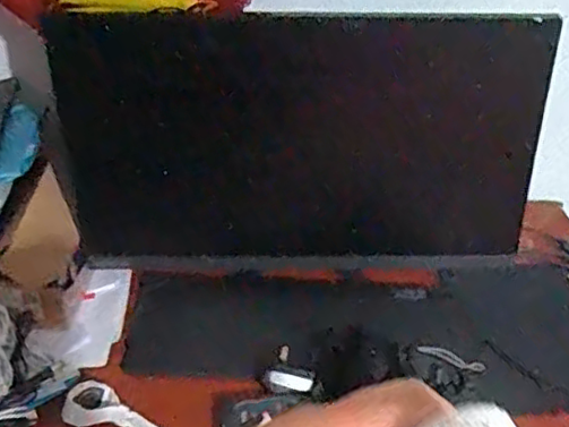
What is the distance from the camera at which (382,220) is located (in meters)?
0.92

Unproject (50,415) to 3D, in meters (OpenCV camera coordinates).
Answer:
(-0.269, 0.231, 0.842)

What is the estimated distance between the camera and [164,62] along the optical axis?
79.8cm

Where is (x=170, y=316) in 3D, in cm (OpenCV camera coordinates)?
(-14.8, 13.4, 94.6)

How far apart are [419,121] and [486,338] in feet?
0.95

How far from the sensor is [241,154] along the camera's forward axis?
86.6 cm

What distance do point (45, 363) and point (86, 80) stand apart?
335 mm

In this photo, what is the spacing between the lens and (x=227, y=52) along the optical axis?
79.1 centimetres

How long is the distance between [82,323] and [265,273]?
0.24 m

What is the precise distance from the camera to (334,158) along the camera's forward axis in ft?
2.92

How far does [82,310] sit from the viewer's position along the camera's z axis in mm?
954

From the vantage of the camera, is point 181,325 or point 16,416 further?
point 181,325

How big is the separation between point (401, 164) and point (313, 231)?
0.14 meters

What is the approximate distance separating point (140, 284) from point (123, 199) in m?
0.12

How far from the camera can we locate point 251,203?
0.91 metres

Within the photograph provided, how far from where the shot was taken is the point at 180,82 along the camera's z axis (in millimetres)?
812

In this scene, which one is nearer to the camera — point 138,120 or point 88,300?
point 138,120

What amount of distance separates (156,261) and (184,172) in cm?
12.6

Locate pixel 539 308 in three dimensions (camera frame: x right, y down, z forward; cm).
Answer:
(33.9, 12.6, 94.3)

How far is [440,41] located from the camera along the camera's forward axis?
78.7 centimetres
